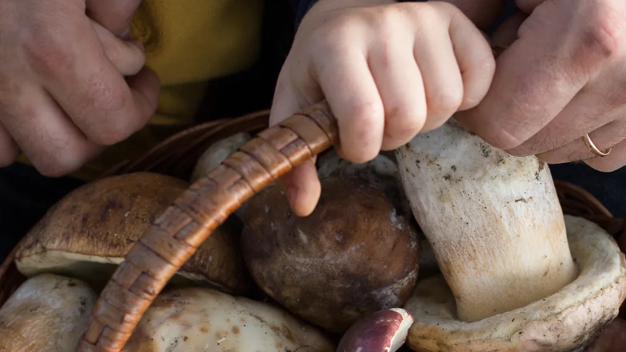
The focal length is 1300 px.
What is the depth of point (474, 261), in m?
0.487
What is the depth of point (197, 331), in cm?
48.9
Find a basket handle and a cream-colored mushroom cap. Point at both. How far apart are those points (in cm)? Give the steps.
Basket handle: at (165, 265), depth ≈ 38.4 cm
Cream-colored mushroom cap: at (117, 230), depth ≈ 48.3 cm
Offset in the image plane ≈ 3.2 cm
Depth offset = 48.3 − 38.4 = 9.9 cm
Straight-line distance = √(offset in the image plane² + depth offset²) = √(3.2² + 9.9²) = 10.4 cm
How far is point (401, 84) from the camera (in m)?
0.390
